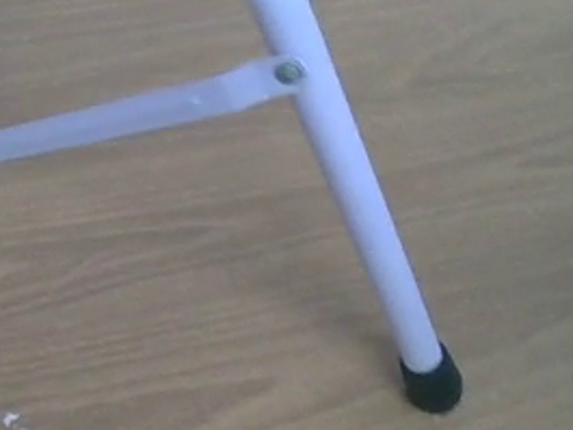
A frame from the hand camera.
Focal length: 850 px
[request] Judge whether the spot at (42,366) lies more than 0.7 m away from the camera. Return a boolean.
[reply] false
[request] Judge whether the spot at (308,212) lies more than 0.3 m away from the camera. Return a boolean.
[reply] true
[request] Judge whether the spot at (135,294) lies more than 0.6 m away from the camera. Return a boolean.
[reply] false
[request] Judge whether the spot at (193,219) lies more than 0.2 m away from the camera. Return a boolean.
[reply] true
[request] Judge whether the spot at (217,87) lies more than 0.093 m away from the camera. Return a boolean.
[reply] true
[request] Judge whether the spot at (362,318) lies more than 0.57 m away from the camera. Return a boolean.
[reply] false
